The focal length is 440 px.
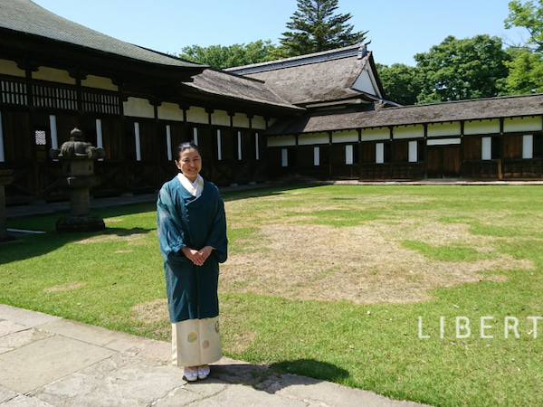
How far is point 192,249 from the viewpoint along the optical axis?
2.68 meters

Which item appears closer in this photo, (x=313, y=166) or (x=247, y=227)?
(x=247, y=227)

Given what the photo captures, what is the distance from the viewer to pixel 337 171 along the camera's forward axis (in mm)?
23247

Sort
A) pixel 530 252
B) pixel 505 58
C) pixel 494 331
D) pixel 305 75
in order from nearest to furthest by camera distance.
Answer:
1. pixel 494 331
2. pixel 530 252
3. pixel 305 75
4. pixel 505 58

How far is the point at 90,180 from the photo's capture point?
8.10 meters

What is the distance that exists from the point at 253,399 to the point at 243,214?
803cm

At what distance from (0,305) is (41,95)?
9882 millimetres

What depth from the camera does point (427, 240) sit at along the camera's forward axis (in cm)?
673

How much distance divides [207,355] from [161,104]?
15.1 meters

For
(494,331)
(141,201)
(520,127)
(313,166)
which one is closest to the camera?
(494,331)

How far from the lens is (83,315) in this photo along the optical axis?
3.74 m

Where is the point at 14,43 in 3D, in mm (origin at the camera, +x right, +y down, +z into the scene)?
(-6371, -3955, 10468)

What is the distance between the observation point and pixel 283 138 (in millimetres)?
24404

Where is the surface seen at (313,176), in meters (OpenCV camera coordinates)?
(2.26, -1.45, 23.87)

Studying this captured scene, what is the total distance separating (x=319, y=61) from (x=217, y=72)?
8470mm

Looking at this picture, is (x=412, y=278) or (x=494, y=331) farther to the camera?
(x=412, y=278)

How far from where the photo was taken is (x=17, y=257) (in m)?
6.06

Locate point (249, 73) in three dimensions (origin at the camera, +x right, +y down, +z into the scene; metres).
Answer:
(-1.68, -9.72, 32.64)

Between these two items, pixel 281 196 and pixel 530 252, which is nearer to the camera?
pixel 530 252

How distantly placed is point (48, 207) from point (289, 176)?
1496 cm

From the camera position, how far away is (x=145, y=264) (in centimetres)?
547

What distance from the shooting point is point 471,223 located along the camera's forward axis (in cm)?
817

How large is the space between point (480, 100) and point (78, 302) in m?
21.1
